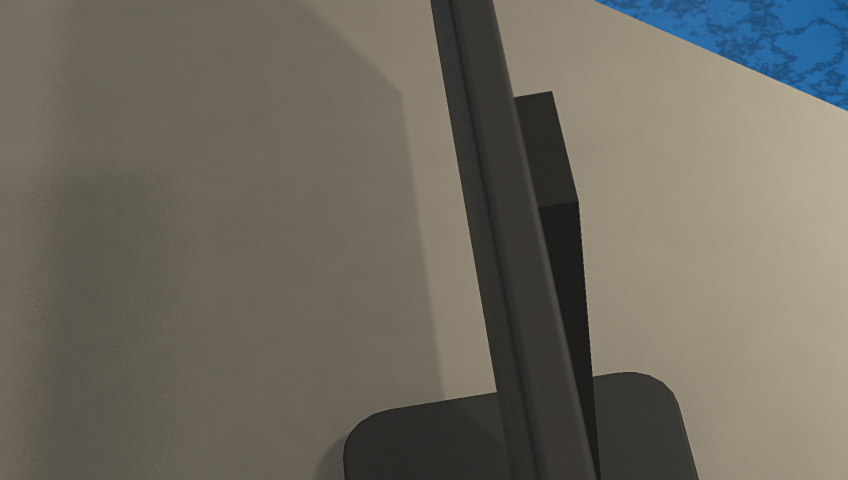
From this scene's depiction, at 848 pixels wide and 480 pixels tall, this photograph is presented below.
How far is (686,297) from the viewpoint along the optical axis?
85.0cm

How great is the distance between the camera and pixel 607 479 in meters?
0.767

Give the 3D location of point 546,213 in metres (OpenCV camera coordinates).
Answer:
(0.040, -0.009, 0.523)

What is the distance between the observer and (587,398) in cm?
59.8

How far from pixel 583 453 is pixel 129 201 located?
0.745 meters

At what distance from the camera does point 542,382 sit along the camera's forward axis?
0.250m

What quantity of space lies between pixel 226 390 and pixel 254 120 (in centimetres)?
21.1

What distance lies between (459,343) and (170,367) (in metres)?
0.158

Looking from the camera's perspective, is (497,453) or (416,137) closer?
(497,453)

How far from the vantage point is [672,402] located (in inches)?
31.21

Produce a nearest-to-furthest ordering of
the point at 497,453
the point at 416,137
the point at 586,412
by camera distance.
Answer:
the point at 586,412, the point at 497,453, the point at 416,137

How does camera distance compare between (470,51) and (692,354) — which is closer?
(470,51)

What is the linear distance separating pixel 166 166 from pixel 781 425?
0.406 metres

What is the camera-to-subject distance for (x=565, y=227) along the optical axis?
0.529 m

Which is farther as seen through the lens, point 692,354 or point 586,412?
point 692,354

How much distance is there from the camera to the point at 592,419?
0.608 metres

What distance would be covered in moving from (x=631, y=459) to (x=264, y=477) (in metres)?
0.185

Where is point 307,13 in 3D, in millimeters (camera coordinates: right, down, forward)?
(-77, -150, 1057)

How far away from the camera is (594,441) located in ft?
2.029

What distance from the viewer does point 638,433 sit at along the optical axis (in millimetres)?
783

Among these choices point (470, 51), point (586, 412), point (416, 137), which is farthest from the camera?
point (416, 137)

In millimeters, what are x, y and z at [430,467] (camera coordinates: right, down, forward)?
(3, 112, 785)

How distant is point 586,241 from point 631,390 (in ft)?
0.377
